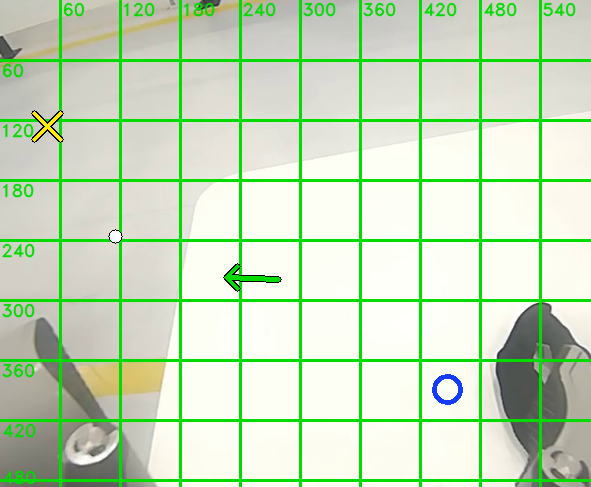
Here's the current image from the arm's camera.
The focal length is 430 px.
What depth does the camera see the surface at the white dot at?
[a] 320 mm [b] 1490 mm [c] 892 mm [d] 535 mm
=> [b]
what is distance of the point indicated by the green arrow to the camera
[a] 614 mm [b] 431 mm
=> [b]
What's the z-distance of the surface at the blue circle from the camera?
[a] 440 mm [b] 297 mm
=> [b]
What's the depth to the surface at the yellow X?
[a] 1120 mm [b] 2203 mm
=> [b]
